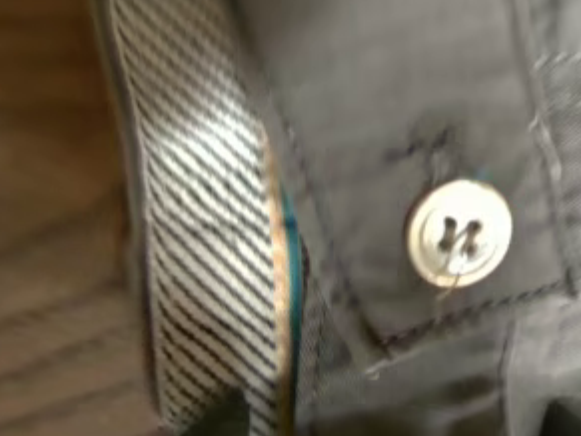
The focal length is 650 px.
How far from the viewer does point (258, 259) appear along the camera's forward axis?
0.103 meters

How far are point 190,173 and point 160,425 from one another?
52mm

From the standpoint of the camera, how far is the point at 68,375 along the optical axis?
0.380 feet

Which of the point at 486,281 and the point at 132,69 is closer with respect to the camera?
the point at 132,69

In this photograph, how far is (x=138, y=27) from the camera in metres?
0.087

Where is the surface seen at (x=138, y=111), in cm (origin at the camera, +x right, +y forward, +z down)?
(-2.0, 9.2, -1.5)

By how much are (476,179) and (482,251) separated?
0.045 ft

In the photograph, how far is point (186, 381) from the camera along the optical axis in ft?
0.372

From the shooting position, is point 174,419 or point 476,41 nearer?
point 476,41

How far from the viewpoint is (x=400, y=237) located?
4.19 inches

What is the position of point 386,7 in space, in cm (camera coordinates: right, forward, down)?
(1.4, 8.9, -3.0)

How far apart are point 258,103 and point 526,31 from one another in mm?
41

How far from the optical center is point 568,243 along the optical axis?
0.358 ft

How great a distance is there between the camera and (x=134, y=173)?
97 mm

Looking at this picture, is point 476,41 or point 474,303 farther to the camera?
point 474,303

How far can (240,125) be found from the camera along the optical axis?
0.094 meters

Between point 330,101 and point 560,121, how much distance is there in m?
0.038

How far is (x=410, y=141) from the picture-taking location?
99 millimetres

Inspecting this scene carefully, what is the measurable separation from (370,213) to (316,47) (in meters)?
0.028

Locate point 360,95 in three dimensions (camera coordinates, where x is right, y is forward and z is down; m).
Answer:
(0.011, 0.096, -0.018)
